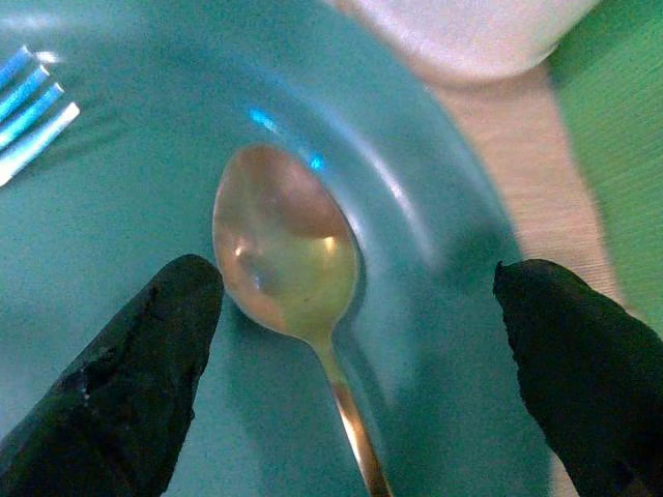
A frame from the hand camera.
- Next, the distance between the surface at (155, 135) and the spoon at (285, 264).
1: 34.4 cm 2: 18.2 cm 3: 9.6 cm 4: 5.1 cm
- 4
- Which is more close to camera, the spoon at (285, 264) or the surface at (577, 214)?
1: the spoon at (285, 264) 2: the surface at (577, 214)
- 1
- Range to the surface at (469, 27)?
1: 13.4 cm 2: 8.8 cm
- 1
